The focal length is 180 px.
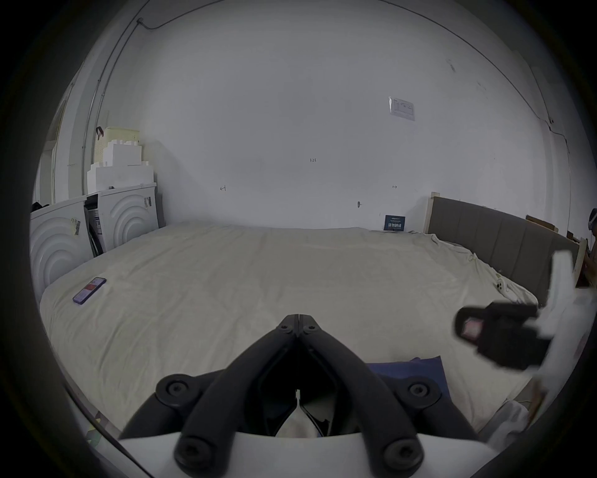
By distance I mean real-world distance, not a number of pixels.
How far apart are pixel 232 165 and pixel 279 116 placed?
0.47 meters

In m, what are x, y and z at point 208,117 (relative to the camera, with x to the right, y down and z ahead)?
(-0.678, -0.913, 0.996)

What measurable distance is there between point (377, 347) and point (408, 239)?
861mm

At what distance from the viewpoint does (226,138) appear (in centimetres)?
105.4

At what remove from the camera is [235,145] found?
1.07 m

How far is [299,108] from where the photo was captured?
98.2 cm

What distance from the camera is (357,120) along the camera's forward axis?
992 mm

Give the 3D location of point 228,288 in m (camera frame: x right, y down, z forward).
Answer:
(-0.198, 0.138, 0.455)

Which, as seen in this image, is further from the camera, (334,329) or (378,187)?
(378,187)

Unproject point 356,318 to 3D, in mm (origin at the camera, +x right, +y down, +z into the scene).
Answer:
(136, 187, 375)

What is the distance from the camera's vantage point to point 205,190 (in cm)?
117.2

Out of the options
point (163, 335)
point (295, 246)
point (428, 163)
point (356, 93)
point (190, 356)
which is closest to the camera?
point (190, 356)

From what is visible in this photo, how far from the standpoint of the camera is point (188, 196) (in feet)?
3.89

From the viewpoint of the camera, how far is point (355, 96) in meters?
0.93

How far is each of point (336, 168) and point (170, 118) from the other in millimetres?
1434

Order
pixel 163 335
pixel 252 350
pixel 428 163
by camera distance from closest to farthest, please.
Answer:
pixel 252 350
pixel 163 335
pixel 428 163

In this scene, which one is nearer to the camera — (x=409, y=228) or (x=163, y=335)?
(x=163, y=335)

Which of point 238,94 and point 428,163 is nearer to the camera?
point 238,94

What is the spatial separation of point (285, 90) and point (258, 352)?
139.5 cm

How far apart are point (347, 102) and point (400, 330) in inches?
51.98

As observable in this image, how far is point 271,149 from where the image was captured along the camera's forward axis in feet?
3.54

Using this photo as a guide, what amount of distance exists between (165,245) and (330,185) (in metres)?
1.05

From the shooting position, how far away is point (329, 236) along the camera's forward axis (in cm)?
97.2
